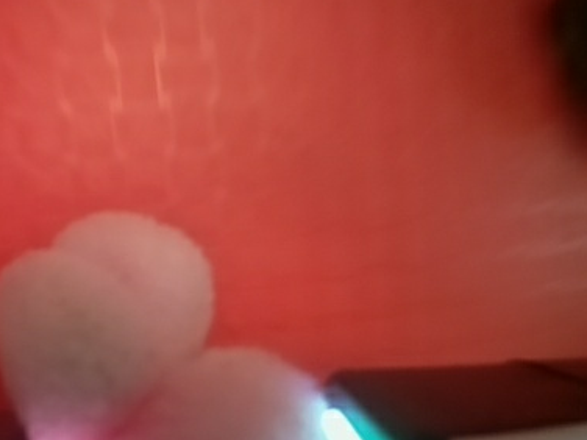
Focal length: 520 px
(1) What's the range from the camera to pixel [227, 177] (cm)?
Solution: Around 9.5 cm
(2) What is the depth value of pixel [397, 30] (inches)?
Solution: Around 4.2 in
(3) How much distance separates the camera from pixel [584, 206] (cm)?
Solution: Around 12.3 cm
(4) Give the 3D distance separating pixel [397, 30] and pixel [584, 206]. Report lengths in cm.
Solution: Around 5.9 cm
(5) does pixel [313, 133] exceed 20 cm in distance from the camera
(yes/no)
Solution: No
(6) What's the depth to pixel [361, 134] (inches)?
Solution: Around 4.1 in
